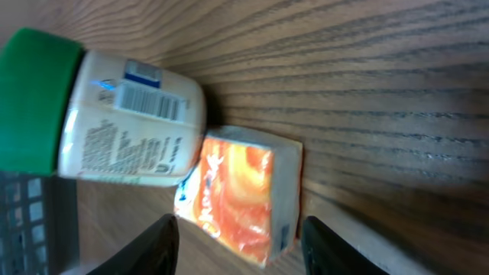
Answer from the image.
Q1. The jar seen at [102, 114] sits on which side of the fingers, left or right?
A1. The jar seen at [102, 114]? left.

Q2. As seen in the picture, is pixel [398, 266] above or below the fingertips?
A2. Pixel [398, 266] appears below the fingertips in the picture.

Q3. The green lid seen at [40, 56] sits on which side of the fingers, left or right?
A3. The green lid seen at [40, 56]? left.

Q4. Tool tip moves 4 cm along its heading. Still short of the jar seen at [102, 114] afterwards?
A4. no

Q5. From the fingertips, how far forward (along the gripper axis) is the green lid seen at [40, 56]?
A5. It's 27 mm.

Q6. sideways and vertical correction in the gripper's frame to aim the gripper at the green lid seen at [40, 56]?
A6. It's 79 mm to the left and 60 mm up in the gripper's frame.

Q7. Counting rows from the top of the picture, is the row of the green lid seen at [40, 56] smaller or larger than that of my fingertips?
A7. The row number is smaller for the green lid seen at [40, 56].

